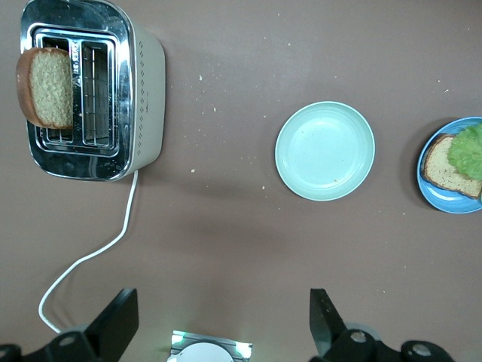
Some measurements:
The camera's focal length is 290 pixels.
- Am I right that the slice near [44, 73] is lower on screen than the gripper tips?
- No.
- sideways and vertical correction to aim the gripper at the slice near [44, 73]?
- The sideways and vertical offset from the gripper's axis to the slice near [44, 73] is 24.7 centimeters left and 18.6 centimeters up.
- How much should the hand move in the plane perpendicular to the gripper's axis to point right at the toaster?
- Depth aside, aligning with the toaster needs a move of 16.0 centimeters left and 20.8 centimeters up.
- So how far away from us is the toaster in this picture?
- The toaster lies at roughly 39.1 centimeters from the camera.
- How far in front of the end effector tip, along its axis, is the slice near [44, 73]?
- Projected onto the approach axis, the distance from the fingertips to the slice near [44, 73] comes to 22.6 centimeters.
